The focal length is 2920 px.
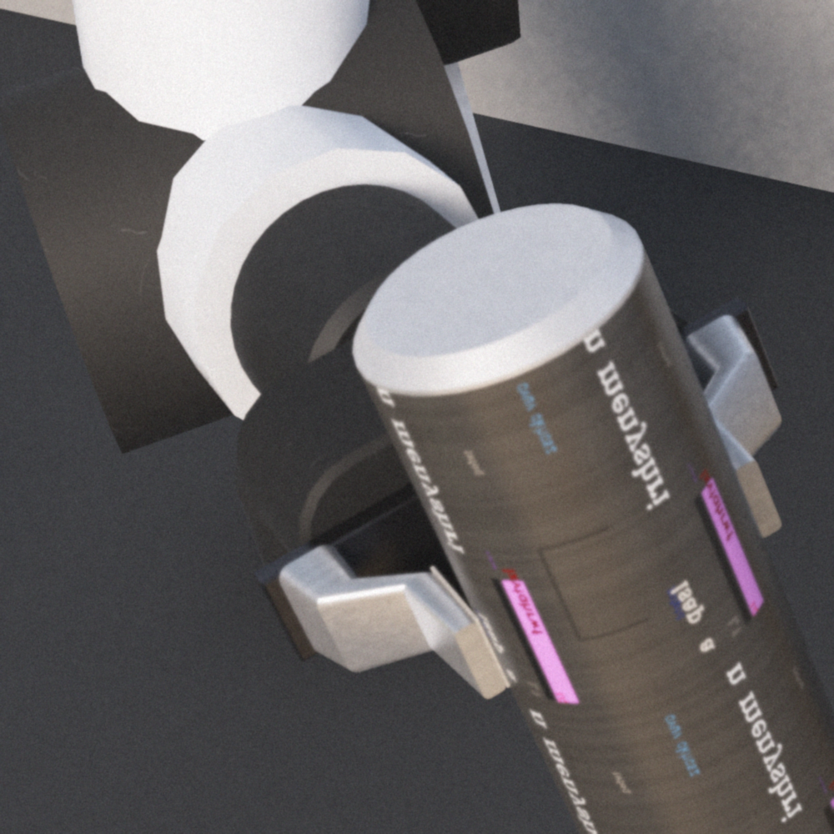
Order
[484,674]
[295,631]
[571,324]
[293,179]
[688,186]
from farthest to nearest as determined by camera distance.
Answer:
[688,186]
[293,179]
[295,631]
[484,674]
[571,324]

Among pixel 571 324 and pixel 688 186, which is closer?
pixel 571 324

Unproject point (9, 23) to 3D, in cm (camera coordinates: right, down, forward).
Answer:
(-18.3, -17.7, 131.4)

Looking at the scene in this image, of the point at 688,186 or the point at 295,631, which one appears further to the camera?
the point at 688,186

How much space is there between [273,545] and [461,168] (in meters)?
0.20

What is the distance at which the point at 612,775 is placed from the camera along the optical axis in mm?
523

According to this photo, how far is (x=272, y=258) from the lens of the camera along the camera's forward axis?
635 mm

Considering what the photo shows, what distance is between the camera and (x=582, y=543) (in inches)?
19.44

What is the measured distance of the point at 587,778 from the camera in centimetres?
52.7

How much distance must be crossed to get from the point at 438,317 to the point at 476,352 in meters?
0.02

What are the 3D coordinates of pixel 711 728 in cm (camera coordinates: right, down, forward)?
(5.2, 5.5, 51.6)

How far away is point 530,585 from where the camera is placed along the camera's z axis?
501 mm

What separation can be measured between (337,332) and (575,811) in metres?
0.12

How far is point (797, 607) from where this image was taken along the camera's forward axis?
79.8cm

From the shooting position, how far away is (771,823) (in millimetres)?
529

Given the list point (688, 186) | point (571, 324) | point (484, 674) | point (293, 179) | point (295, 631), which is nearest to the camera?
point (571, 324)

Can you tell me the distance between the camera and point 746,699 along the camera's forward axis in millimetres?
517

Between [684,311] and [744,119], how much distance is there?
3.52 inches

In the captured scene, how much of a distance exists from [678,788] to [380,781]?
0.27 metres

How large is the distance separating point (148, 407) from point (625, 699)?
214mm

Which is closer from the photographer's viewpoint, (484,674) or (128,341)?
(484,674)

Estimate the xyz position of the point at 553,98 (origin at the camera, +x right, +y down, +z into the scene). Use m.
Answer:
(0.050, -0.117, 1.071)

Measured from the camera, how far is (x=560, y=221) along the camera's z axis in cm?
50.4
